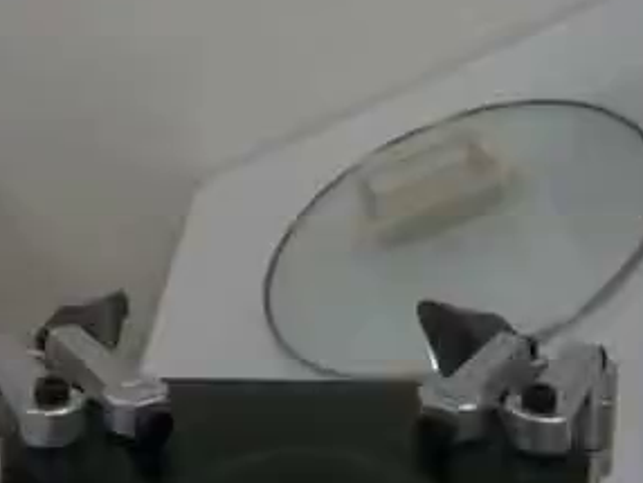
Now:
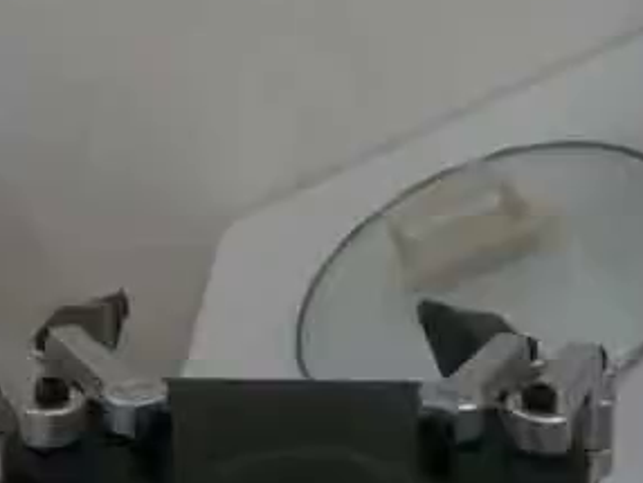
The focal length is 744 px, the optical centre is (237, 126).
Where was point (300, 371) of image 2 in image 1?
[272, 334]
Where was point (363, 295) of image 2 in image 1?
[331, 250]
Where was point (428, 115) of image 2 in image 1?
[400, 76]
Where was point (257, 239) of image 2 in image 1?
[229, 198]
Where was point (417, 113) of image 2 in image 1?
[389, 74]
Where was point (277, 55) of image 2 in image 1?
[251, 14]
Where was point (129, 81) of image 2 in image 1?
[101, 41]
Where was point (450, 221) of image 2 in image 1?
[417, 175]
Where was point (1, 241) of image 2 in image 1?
out of view
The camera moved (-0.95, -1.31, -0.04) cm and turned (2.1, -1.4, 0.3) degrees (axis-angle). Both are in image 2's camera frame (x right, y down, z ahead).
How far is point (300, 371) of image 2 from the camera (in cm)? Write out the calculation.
Match in image 1: (272, 334)
Lens distortion: small
Corrected for the turn = (272, 334) rotated by (-2.1, 1.4, -0.3) degrees = (292, 364)
Shift in x = 292 - 300 = -8 px, too small to triangulate
Depth by eye ≈ 53.2 cm
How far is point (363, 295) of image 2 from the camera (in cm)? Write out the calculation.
Match in image 1: (331, 250)
Lens distortion: small
Corrected for the turn = (331, 250) rotated by (-2.1, 1.4, -0.3) degrees = (351, 278)
Shift in y = 278 - 295 = -17 px
Pixels from centre = 278 - 126 = 152 px
Depth = (focal length * move down - pixels from centre * move ahead) / shift = (744 * (-1.31) - 152 * (-0.04)) / (-17) = (-974.64 - (-6.08)) / (-17) = -968.56 / (-17) = 57.0 cm
